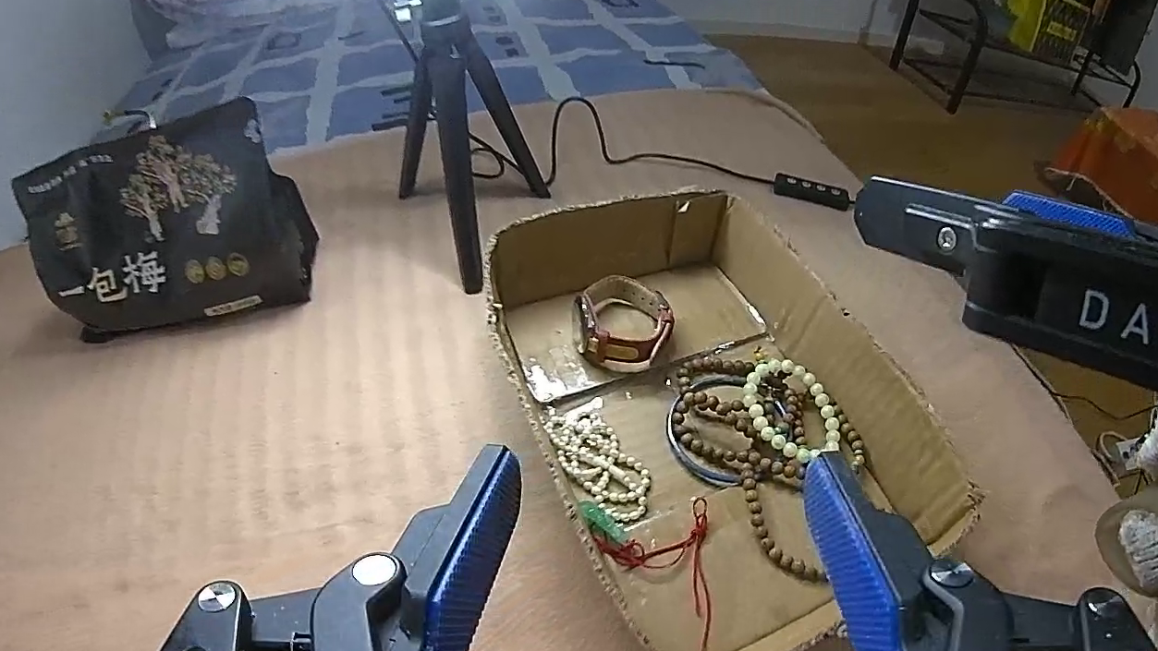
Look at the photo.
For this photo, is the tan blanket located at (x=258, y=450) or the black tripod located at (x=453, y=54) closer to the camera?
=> The tan blanket
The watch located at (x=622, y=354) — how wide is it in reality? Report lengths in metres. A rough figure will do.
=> 0.05 meters
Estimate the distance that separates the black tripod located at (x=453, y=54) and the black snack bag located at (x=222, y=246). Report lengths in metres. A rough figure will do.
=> 0.19 meters
